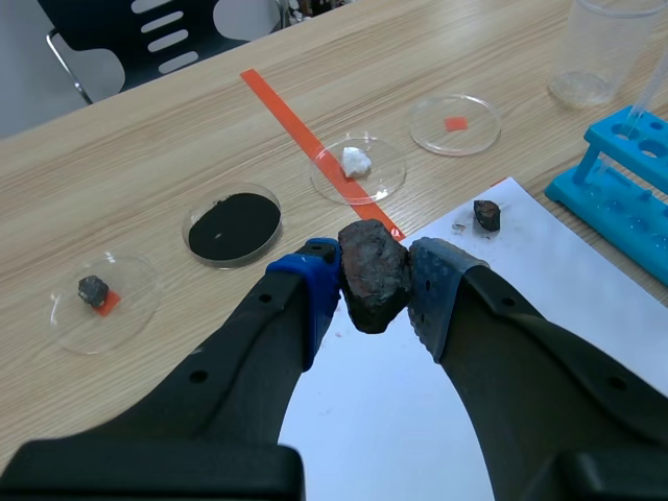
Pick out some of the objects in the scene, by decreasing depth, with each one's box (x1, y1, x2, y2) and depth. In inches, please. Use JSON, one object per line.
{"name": "black chair", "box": [39, 0, 246, 104], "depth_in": 35.4}
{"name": "orange tape strip", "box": [241, 70, 405, 241], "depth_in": 16.4}
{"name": "red square piece", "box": [445, 117, 468, 132], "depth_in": 16.3}
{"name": "clear petri dish", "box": [409, 94, 501, 157], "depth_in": 16.2}
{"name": "clear petri dish", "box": [310, 133, 406, 206], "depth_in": 15.0}
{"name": "white cotton piece", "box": [341, 147, 372, 177], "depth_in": 14.8}
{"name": "clear plastic cup", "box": [549, 0, 668, 105], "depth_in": 14.4}
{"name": "clear petri dish", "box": [182, 184, 282, 269], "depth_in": 14.1}
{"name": "red square piece", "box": [93, 290, 121, 317], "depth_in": 12.9}
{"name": "clear petri dish", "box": [50, 253, 161, 354], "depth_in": 12.5}
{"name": "blue test tube rack", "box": [545, 108, 668, 285], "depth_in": 12.3}
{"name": "white paper sheet", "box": [281, 180, 668, 501], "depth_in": 10.2}

